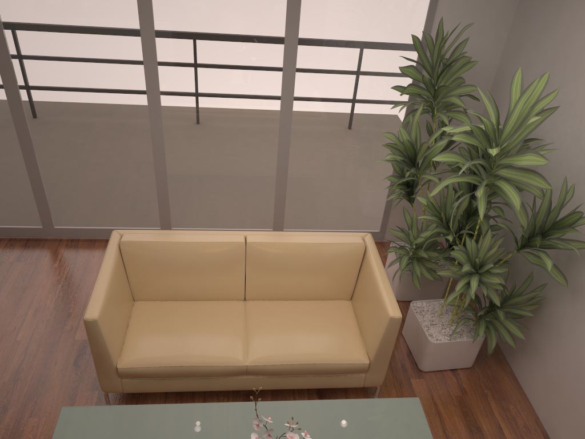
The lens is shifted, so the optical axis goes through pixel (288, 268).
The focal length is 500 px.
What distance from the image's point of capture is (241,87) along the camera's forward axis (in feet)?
12.6

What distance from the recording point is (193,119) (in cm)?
397

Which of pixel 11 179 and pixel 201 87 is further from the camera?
pixel 11 179

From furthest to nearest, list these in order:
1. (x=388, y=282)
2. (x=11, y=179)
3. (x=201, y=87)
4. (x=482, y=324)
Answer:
(x=11, y=179)
(x=201, y=87)
(x=482, y=324)
(x=388, y=282)

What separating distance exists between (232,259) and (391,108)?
1860 millimetres

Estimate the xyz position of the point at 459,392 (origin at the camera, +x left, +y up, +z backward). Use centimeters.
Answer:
(-118, -86, -350)

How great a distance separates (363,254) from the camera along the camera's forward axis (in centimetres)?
341

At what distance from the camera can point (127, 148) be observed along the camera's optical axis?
4.08 meters

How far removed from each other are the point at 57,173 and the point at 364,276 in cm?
267

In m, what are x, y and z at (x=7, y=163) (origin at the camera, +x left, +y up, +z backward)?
(2.27, 0.84, -4.07)

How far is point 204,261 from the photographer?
10.8ft

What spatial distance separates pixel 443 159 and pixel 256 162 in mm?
1901

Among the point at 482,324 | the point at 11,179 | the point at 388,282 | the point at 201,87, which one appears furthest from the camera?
the point at 11,179

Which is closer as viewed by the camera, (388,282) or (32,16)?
(388,282)

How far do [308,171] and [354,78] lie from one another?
33.4 inches

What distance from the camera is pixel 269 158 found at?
4.24 metres

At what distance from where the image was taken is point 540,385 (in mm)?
3366

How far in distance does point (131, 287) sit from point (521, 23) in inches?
130

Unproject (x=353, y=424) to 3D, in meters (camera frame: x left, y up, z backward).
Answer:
(-0.33, -0.80, -2.58)

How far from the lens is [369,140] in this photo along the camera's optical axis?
4213 millimetres

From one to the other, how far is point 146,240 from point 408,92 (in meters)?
2.01

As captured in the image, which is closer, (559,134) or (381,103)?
(559,134)

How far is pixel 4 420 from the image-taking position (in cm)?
308
